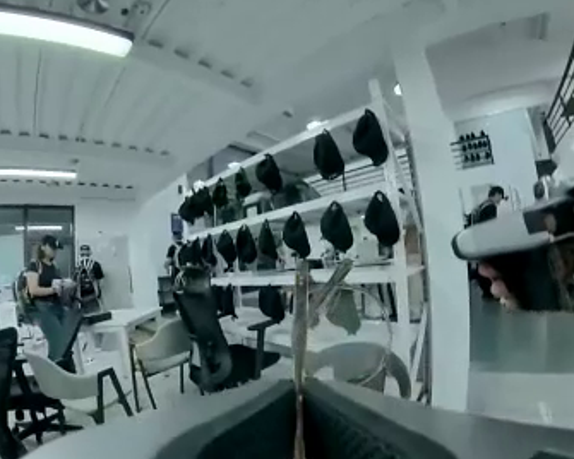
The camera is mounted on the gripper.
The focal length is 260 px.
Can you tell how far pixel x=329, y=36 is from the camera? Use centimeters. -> About 191.1cm from the camera.
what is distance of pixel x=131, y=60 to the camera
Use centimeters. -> Roughly 162.8cm from the viewpoint.
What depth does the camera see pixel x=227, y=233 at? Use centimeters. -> 195.0cm, roughly.
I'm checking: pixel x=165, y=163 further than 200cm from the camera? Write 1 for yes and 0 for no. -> 1
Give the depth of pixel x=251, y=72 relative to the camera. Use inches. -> 90.1in or so.
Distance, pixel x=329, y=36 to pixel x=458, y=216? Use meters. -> Roughly 1.755m.
